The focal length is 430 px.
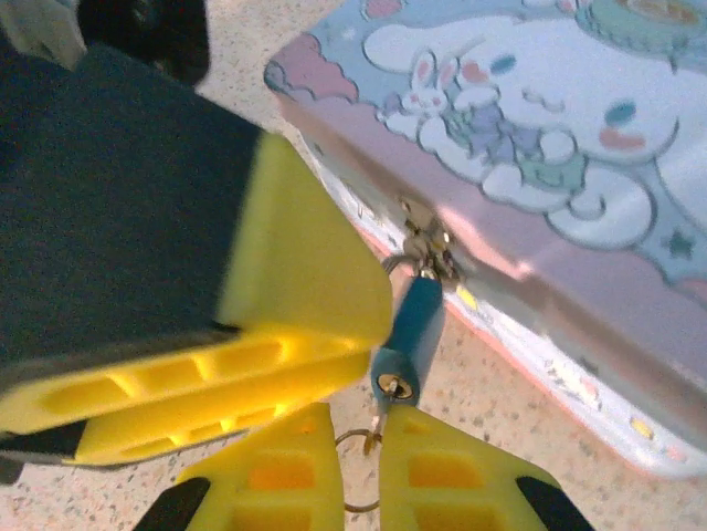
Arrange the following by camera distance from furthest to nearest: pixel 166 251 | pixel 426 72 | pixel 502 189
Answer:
1. pixel 426 72
2. pixel 502 189
3. pixel 166 251

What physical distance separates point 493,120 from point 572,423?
0.10 m

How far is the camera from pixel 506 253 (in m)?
0.09

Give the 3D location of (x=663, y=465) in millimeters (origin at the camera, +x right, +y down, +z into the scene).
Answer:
(80, 51, 111)

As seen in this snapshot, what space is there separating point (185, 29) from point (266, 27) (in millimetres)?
217

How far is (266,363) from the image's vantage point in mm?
68

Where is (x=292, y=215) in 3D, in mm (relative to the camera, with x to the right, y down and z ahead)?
(-9, -8, 64)

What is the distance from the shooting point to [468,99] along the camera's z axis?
0.372ft

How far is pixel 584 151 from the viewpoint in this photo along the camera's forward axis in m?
0.10

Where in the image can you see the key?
(376, 423)

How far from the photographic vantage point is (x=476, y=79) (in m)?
0.12

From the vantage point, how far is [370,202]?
14.7 cm

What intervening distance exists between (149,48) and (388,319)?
10.2cm

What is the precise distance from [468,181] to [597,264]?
3.3cm

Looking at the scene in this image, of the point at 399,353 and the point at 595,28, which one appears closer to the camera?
the point at 399,353

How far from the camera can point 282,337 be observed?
60 millimetres

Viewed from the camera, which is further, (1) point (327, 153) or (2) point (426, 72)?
(1) point (327, 153)

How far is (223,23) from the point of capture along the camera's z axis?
33.4cm
